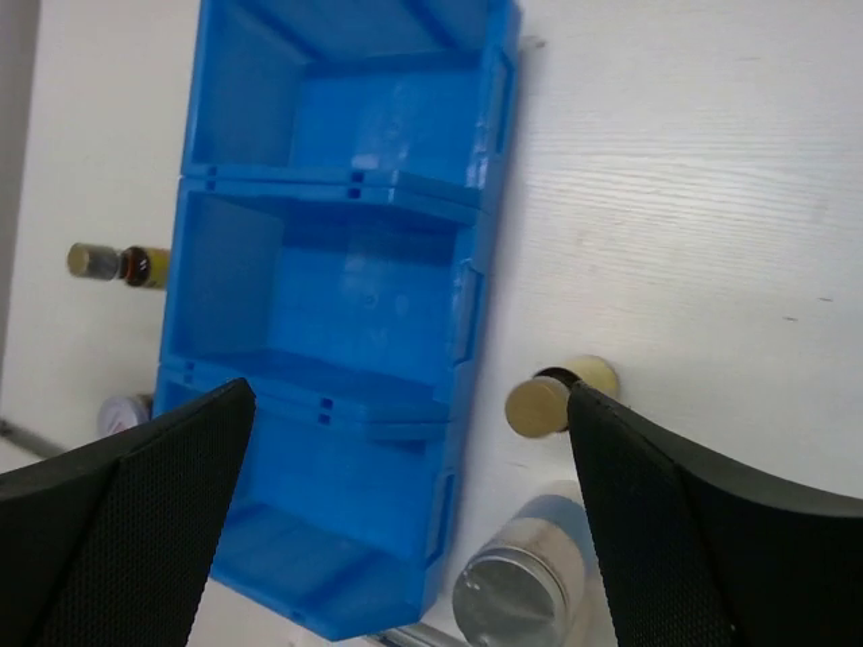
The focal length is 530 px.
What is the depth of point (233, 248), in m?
0.466
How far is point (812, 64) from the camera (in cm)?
32.9
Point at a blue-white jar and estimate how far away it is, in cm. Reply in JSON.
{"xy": [519, 587], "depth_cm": 25.6}
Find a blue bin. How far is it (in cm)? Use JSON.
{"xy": [337, 189], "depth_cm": 35.3}
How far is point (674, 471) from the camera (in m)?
0.085
